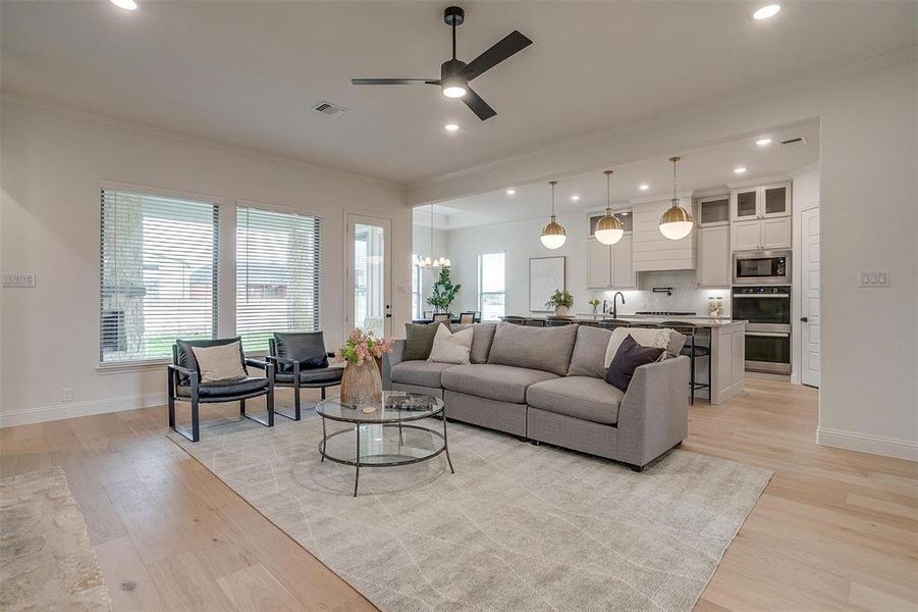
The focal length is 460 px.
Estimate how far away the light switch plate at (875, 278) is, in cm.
343.4
